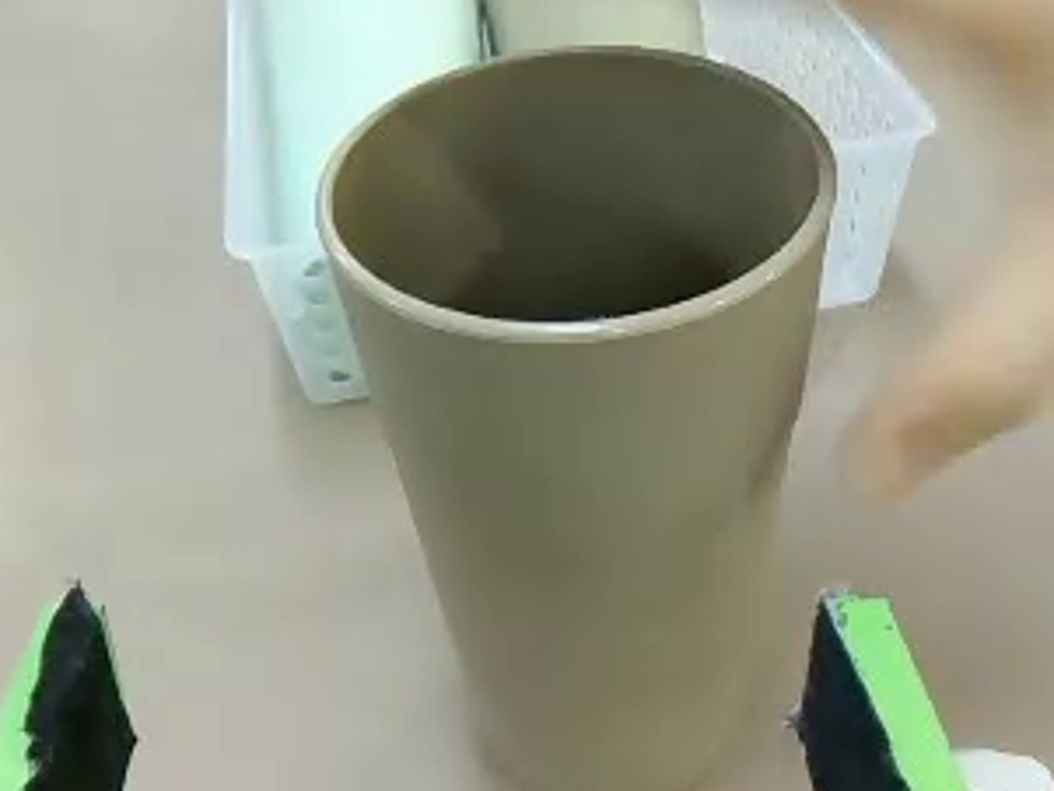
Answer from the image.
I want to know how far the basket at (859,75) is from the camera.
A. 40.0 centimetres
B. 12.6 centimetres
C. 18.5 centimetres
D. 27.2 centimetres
A
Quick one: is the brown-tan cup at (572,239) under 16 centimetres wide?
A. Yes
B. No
A
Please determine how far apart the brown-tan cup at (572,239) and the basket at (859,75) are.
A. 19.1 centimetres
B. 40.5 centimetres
A
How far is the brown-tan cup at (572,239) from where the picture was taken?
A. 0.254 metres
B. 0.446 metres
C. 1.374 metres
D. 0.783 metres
A
